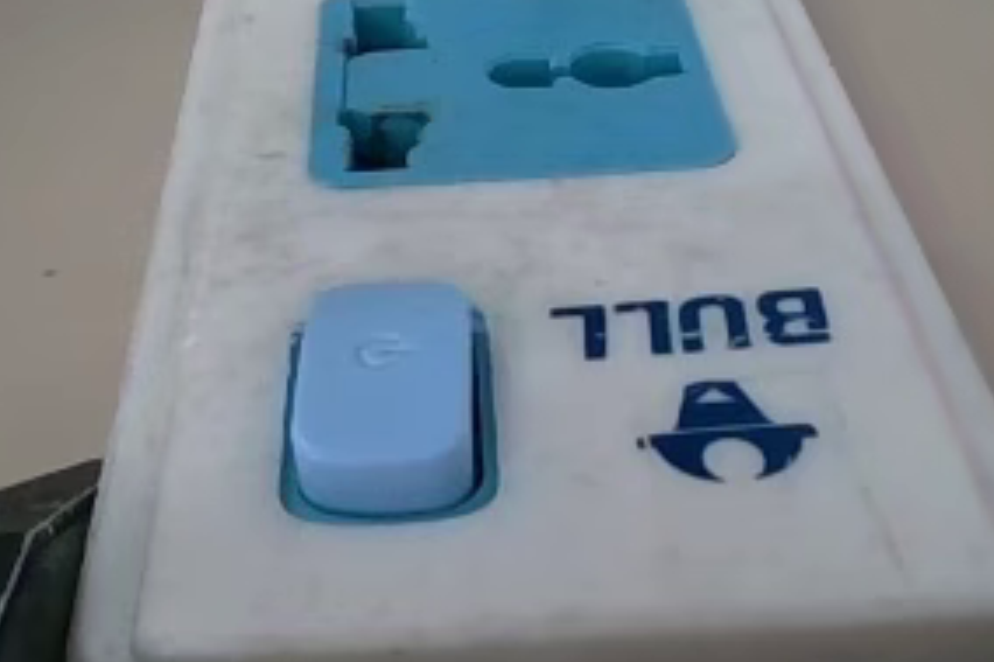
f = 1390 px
**Question:** Width of the blue switch please. (in cm) Write numbers in words.
**Answer:** one centimetre

